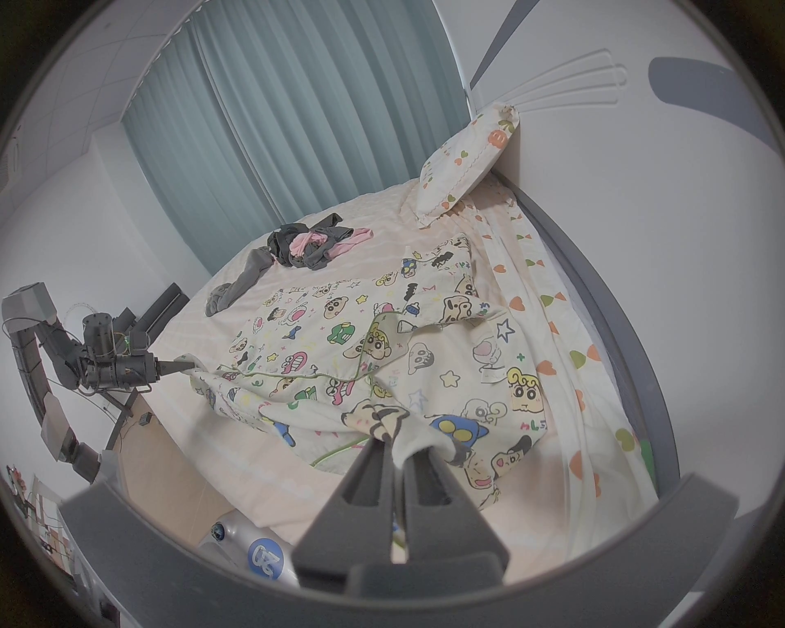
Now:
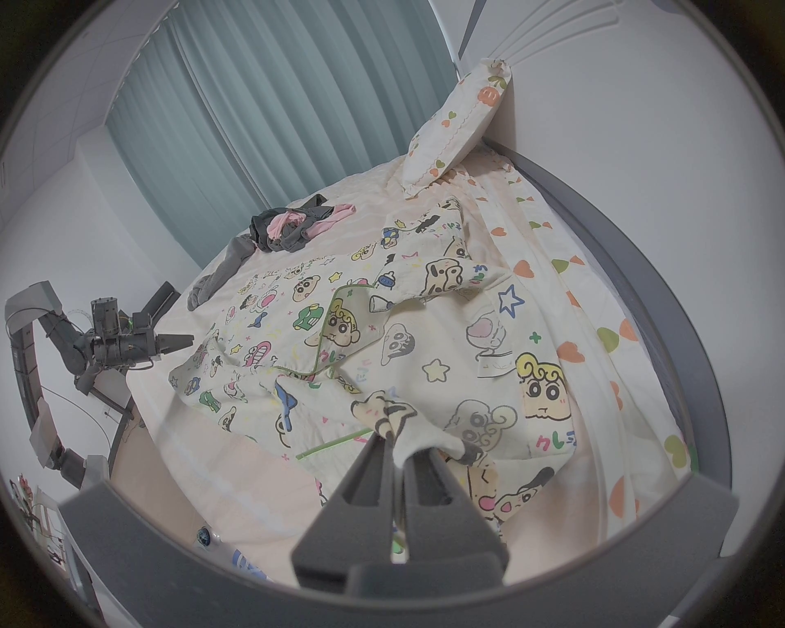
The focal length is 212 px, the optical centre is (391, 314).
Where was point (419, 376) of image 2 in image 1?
[438, 383]
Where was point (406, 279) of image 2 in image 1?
[428, 309]
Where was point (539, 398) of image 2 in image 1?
[522, 398]
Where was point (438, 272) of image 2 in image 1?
[453, 306]
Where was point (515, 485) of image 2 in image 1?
[506, 450]
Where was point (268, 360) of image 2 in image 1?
[308, 368]
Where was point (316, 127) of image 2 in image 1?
[331, 145]
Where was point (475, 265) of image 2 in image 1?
[481, 303]
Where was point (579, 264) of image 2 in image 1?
[562, 299]
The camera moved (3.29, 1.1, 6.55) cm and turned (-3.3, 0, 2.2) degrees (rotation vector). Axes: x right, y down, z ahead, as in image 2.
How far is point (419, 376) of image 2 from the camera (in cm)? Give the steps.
Match in image 1: (438, 383)
Lens distortion: small
Corrected for the turn = (438, 383) rotated by (3.3, 0, -2.2) degrees = (440, 368)
Parallax in x = 440 − 419 = 21 px
Pixels from centre = 440 − 391 = 49 px
Depth = (focal length × move right − pixels from centre × move ahead) / parallax = (212 × 3.29 − 49 × 6.55) / 21 = (697.48 − 320.95) / 21 = 376.53 / 21 = 17.9 cm
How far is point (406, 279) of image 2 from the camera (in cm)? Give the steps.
Match in image 1: (428, 309)
Lens distortion: small
Corrected for the turn = (428, 309) rotated by (3.3, 0, -2.2) degrees = (428, 295)
Parallax in x = 428 − 406 = 22 px
Pixels from centre = 428 − 391 = 37 px
Depth = (focal length × move right − pixels from centre × move ahead) / parallax = (212 × 3.29 − 37 × 6.55) / 22 = (697.48 − 242.35) / 22 = 455.13 / 22 = 20.7 cm
